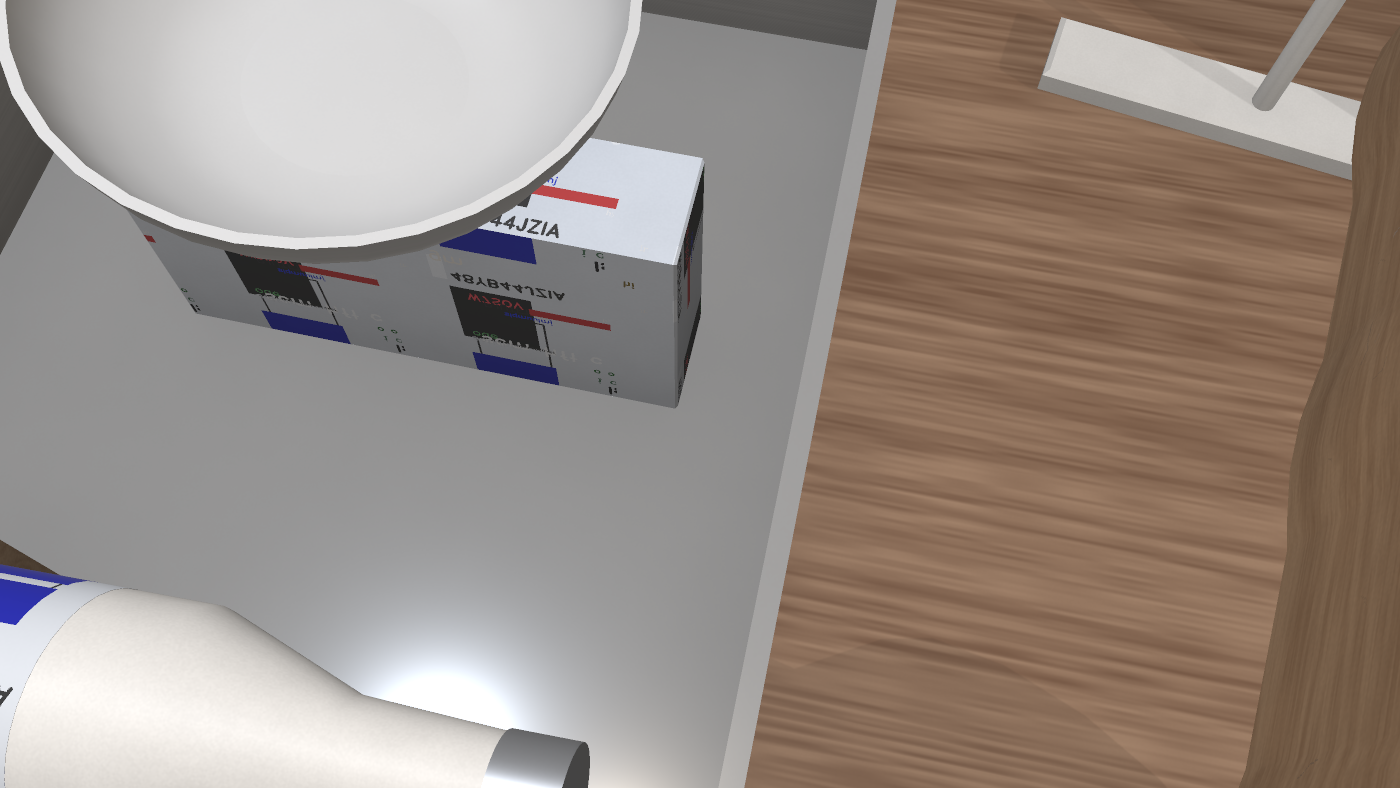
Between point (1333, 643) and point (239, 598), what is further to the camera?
point (239, 598)

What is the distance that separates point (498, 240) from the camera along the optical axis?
34.5cm

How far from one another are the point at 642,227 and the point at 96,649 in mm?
171

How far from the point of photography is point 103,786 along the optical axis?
0.839 feet

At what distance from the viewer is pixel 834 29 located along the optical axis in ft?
1.55

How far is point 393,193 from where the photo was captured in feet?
1.12

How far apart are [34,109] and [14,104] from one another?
0.545 ft

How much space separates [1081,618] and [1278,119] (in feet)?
0.68

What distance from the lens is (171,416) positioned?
41.4 cm

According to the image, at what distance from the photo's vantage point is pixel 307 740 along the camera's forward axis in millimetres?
265

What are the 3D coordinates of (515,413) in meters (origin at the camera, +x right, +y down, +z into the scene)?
(-0.062, 0.007, 0.414)

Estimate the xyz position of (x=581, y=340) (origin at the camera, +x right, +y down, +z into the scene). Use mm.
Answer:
(-37, -17, 385)

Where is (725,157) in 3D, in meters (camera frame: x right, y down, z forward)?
(0.010, -0.088, 0.458)

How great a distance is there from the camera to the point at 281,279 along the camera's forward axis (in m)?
0.39

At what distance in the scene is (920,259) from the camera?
1.453ft

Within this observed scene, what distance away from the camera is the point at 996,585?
393 millimetres

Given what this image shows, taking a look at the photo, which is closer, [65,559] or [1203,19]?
[65,559]

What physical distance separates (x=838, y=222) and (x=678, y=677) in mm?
180

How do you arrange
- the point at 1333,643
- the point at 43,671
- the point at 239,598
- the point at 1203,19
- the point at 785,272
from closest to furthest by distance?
the point at 1333,643
the point at 43,671
the point at 239,598
the point at 785,272
the point at 1203,19

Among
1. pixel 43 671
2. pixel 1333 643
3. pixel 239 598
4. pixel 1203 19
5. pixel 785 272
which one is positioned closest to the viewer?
pixel 1333 643

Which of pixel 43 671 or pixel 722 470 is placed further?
pixel 722 470

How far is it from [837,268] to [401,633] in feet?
0.69

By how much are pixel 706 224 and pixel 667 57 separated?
0.255 ft
